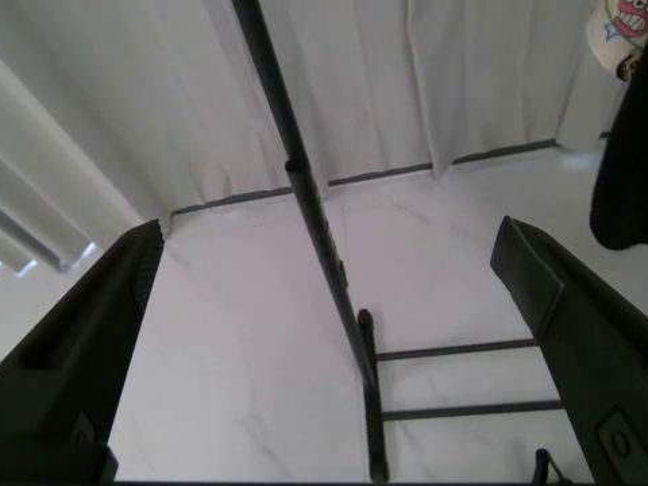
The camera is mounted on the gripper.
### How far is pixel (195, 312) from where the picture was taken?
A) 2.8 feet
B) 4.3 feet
B

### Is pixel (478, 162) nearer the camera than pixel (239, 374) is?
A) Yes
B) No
B

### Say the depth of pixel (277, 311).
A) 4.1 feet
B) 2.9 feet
A

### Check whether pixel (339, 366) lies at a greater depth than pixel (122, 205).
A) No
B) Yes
A

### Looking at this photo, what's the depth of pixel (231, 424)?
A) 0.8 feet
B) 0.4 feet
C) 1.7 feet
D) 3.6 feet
D

